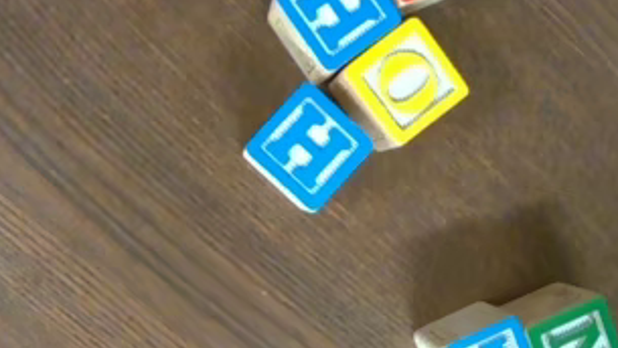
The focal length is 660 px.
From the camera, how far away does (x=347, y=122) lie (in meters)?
0.208

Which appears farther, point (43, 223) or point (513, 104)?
point (513, 104)

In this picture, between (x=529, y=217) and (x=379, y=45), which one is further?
(x=529, y=217)

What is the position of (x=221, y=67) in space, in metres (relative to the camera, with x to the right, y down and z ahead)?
(-0.030, -0.037, 0.234)

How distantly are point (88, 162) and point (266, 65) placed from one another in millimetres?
70

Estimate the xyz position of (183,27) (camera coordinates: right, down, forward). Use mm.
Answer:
(-43, -50, 233)

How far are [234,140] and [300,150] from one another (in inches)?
1.45

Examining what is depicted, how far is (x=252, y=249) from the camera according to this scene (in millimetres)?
233

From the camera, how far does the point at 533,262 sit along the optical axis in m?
0.246

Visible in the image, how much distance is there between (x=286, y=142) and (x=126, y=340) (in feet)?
0.299

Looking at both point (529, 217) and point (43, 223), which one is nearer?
point (43, 223)

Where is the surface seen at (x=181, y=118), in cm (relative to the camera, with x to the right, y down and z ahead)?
(-4.4, -1.9, 23.2)

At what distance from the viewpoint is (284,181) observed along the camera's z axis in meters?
0.205

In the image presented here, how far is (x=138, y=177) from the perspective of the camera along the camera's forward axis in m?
0.229

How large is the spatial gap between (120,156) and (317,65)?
0.075m

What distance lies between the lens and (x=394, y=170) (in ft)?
0.789

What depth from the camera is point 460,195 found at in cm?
24.3

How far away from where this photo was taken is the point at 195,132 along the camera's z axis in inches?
9.15

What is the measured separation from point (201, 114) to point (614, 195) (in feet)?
0.520

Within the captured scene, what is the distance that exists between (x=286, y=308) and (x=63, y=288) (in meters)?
0.078

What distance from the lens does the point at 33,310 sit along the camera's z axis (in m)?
0.224
